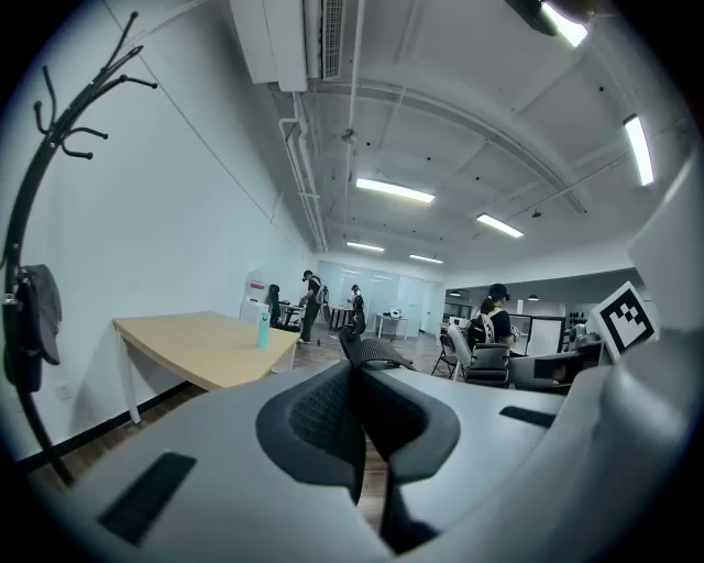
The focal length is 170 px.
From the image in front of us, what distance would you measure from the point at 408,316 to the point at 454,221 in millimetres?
3922

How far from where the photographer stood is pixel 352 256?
658.2 centimetres

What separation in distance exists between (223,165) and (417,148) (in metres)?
3.43

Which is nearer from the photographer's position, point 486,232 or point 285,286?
point 285,286

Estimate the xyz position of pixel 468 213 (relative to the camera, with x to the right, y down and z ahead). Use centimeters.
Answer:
(359.1, -212.2, 443.8)

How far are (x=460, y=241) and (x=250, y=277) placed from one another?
7.29 metres

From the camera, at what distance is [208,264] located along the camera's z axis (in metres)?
1.51

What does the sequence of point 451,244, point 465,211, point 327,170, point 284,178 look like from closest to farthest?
1. point 284,178
2. point 327,170
3. point 465,211
4. point 451,244

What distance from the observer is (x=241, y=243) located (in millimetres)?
2097

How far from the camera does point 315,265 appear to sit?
6.51 meters

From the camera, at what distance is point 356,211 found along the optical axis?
5408mm

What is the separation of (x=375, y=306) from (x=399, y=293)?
1101 mm

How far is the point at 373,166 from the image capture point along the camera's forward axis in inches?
136.26

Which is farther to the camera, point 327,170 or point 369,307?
point 369,307

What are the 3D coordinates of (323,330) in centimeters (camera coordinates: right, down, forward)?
(-103.1, 170.4, 554.4)

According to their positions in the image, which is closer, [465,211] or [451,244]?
[465,211]

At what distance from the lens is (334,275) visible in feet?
21.34

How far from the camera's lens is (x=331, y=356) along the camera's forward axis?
3481 millimetres

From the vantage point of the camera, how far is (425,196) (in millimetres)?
3028

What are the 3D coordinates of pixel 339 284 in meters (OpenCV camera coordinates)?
(-0.571, 0.125, 6.480)

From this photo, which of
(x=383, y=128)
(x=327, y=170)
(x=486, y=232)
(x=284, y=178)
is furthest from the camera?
(x=486, y=232)

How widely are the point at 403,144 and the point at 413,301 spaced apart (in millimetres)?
5344

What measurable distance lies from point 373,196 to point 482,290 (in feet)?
17.65
